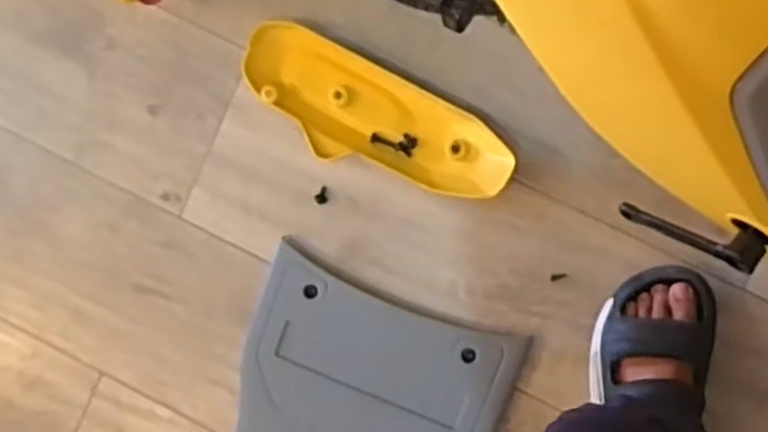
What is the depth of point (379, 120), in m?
0.84
